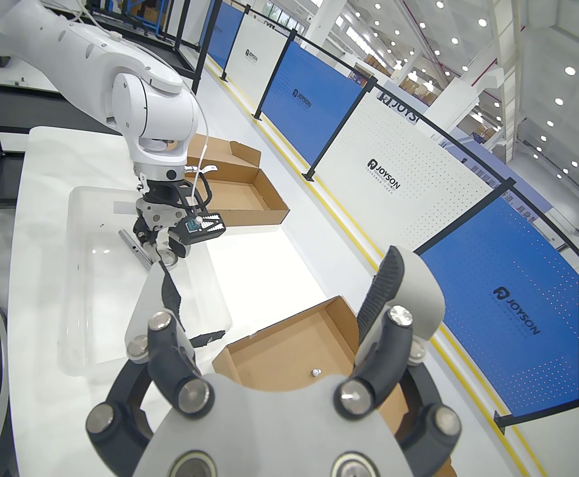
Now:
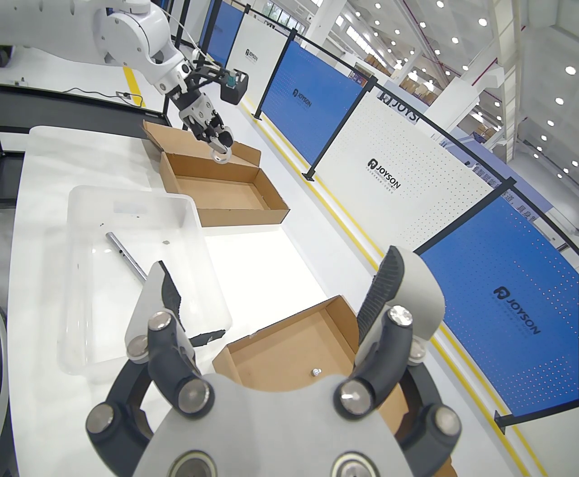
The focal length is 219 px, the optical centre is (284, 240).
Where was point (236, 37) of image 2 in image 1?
[236, 38]
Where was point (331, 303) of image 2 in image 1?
[331, 303]
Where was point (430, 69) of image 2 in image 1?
[430, 69]
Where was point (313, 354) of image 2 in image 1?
[312, 354]
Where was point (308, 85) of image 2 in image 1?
[308, 86]
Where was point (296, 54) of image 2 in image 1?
[295, 54]
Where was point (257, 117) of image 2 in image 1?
[256, 117]
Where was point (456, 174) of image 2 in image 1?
[456, 174]
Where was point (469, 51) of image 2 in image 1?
[469, 51]
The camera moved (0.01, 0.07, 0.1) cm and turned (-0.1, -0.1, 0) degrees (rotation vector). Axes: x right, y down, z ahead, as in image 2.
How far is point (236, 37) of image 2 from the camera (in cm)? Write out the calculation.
Match in image 1: (236, 38)
Lens distortion: too large to triangulate
Depth ≈ 327.4 cm
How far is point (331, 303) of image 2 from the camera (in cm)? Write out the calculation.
Match in image 1: (331, 303)
Lens distortion: small
With the camera's turn undone = (331, 303) rotated by (0.1, 0.1, 0) degrees = (331, 303)
Shift in x = 331 − 331 = 0 px, too small to triangulate
Depth ≈ 53.2 cm
